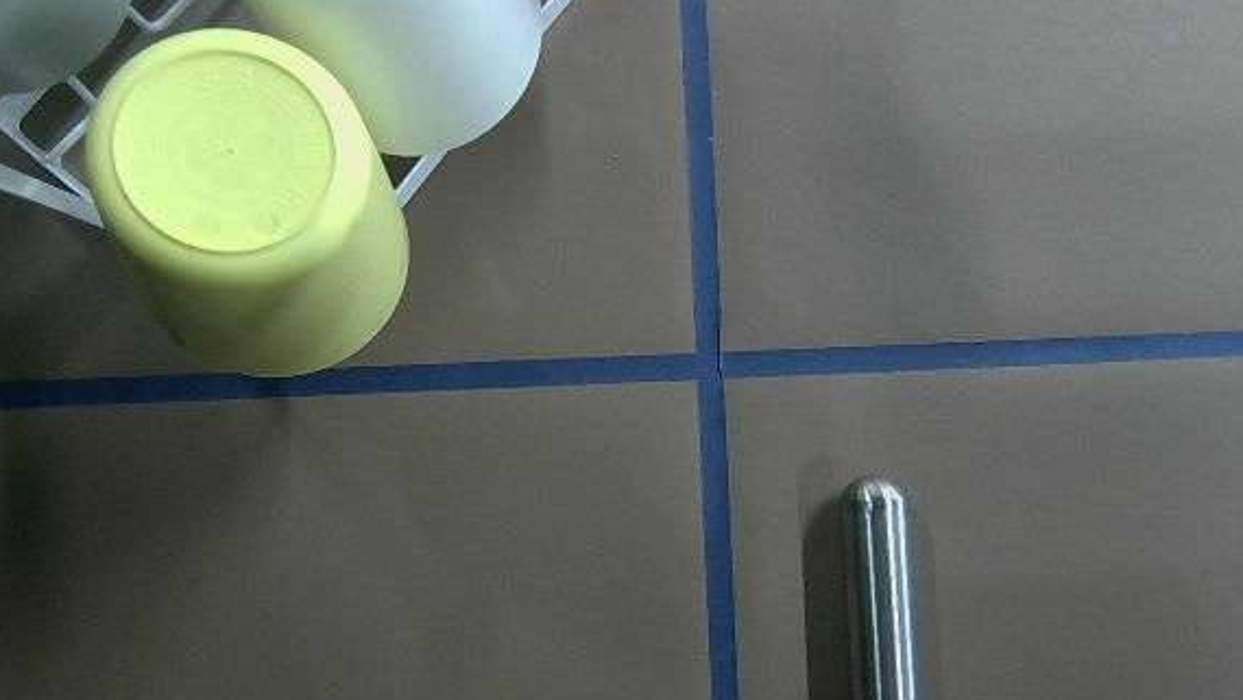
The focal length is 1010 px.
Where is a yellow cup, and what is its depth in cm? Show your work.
Position in the image: (247, 203)
Endpoints: (123, 258), (371, 146)
Apparent size = √((371 - 123)² + (258 - 146)²) = 272 px
Actual size ≈ 5.8 cm
Distance from the camera = focal length × actual size / apparent size = 1010 × 5.8 / 272 = 21.5 cm
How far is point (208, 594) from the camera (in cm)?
36.3
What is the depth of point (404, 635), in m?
0.364
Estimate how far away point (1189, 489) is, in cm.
37.4
